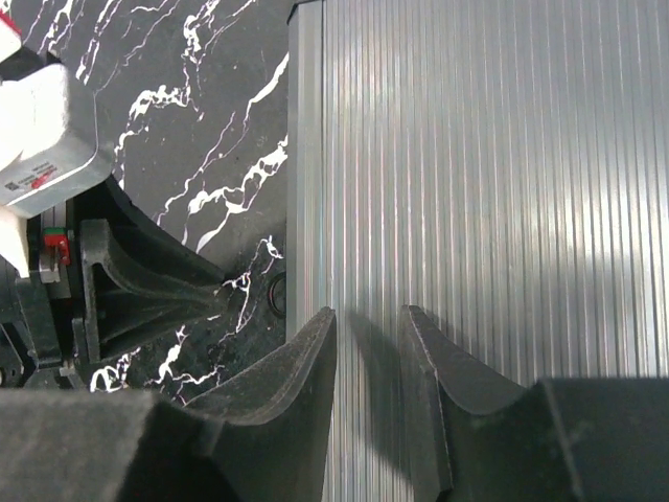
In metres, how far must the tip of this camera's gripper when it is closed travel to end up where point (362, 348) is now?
0.020

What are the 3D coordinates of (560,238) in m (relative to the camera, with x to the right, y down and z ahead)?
(0.071, -0.004, 0.137)

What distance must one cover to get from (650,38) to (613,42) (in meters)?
0.011

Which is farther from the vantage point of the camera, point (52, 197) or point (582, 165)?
point (52, 197)

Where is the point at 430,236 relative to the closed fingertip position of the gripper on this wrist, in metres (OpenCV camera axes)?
(0.022, -0.025, 0.006)

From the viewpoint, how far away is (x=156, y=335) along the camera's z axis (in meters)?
0.283

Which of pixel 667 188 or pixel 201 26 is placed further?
pixel 201 26

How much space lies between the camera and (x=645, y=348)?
124 mm

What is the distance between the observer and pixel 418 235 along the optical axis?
157mm

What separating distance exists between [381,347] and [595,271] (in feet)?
0.244

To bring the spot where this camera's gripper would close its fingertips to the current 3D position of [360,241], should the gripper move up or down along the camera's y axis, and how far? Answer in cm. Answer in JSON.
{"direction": "up", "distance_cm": 2.4}

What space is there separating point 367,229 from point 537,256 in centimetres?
5.9

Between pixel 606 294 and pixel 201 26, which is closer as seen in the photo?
pixel 606 294

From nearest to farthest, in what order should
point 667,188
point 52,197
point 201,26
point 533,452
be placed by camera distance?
1. point 533,452
2. point 667,188
3. point 52,197
4. point 201,26

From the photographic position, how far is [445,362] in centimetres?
9.2

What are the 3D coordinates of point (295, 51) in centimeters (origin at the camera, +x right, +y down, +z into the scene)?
(-1.6, -8.1, 18.7)

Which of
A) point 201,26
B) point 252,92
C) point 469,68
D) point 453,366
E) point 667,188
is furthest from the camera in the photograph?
point 201,26

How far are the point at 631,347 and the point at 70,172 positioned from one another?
0.195 meters

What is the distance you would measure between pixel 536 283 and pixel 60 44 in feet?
1.568

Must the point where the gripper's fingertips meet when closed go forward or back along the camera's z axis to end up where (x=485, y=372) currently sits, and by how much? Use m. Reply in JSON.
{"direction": "back", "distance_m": 0.064}

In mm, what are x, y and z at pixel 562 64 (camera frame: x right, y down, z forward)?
(75, -61, 143)

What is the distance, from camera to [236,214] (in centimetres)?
32.0

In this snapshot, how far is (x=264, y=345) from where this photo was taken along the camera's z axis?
300mm

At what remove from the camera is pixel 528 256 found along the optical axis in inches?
5.53

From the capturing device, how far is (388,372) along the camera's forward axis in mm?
158

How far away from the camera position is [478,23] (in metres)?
0.156

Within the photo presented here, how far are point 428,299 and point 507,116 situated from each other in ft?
0.221
